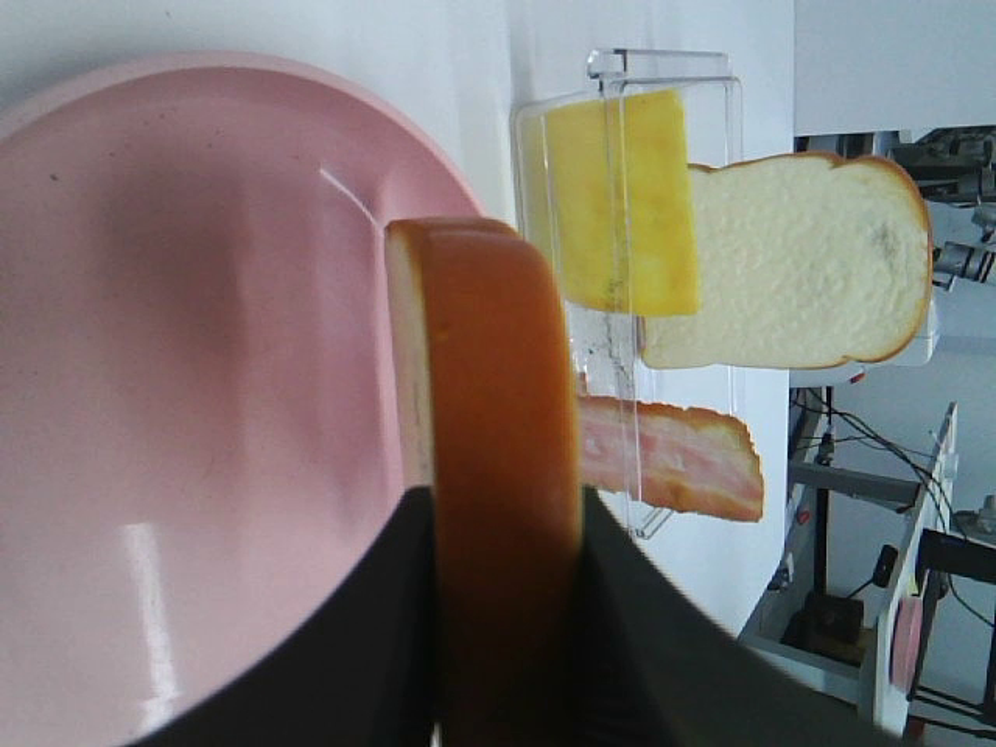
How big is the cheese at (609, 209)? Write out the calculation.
Real size ~ 7.8 cm
Endpoints: (602, 100), (617, 309)
Apparent size = sqrt((617 - 602)**2 + (309 - 100)**2) = 210 px
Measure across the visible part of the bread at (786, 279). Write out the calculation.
Real size ~ 10.1 cm
Endpoints: (786, 368), (788, 156)
Apparent size = sqrt((788 - 786)**2 + (368 - 156)**2) = 212 px
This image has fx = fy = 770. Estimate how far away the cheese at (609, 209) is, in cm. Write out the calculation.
Distance = focal length * real size / apparent size = 770 * 7.8 / 210 = 28.6 cm
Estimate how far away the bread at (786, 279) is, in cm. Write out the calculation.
Distance = focal length * real size / apparent size = 770 * 10.1 / 212 = 36.7 cm
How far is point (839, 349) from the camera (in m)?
0.365
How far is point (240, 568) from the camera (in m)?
0.215
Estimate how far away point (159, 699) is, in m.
0.198
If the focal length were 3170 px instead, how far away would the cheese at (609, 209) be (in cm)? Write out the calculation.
Distance = focal length * real size / apparent size = 3170 * 7.8 / 210 = 117.7 cm
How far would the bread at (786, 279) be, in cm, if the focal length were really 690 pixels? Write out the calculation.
Distance = focal length * real size / apparent size = 690 * 10.1 / 212 = 32.9 cm
